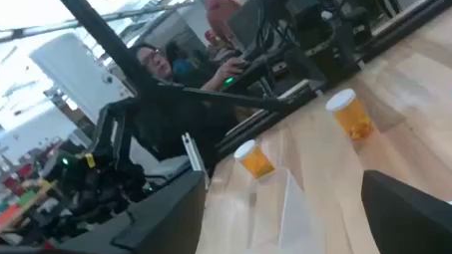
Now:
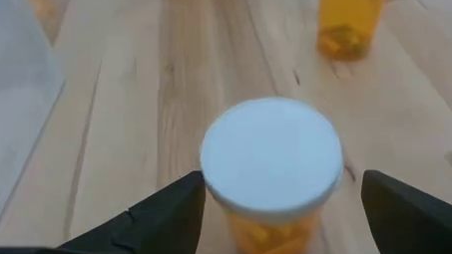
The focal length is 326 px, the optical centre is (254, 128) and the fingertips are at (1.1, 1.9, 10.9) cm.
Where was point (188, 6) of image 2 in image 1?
[378, 155]
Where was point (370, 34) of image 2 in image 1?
out of view
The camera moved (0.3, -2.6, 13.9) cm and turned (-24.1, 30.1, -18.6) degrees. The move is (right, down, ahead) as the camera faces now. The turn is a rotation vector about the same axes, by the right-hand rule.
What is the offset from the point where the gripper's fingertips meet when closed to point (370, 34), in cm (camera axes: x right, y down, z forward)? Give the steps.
Same point in image 1: out of view, so can't triangulate
Estimated depth ≈ 21.5 cm
Right of the camera ≈ 7.8 cm
Down from the camera ≈ -6.3 cm
From the fingertips = (right, down, depth) − fingertips = (7.8, -6.3, 21.5) − (1.1, 1.9, 10.9) = (6.7, -8.2, 10.6) cm
Would closing now pinch that exact spot? no
